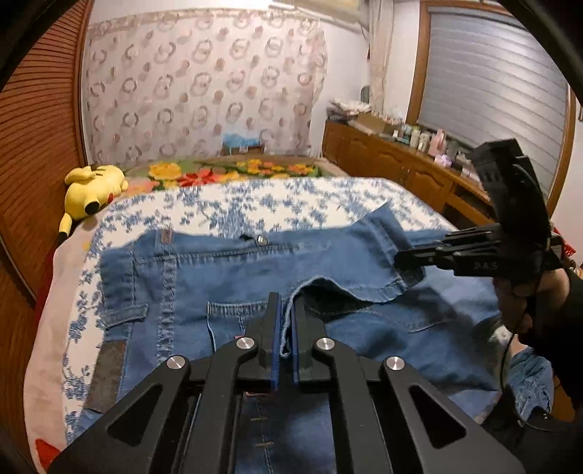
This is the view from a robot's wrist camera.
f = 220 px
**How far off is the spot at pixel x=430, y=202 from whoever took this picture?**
120.4 cm

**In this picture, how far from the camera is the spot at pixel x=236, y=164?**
121.3 cm

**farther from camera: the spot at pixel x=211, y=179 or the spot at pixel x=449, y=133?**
The spot at pixel x=449, y=133

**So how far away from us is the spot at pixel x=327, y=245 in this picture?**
22.7 cm

